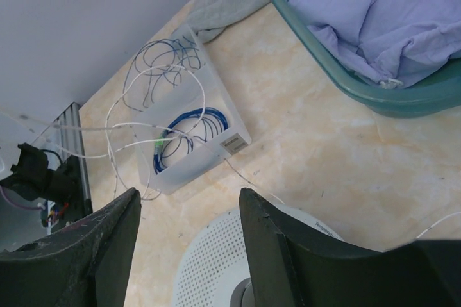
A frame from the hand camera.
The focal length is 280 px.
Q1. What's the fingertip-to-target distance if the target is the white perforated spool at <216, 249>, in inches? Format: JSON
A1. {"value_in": 6.7}

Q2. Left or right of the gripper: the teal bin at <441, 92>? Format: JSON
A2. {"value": "right"}

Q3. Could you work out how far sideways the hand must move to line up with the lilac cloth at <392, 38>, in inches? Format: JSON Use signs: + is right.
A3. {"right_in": 8.3}

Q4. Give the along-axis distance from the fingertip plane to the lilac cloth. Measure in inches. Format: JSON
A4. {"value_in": 8.1}

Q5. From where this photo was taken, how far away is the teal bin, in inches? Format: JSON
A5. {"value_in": 8.9}

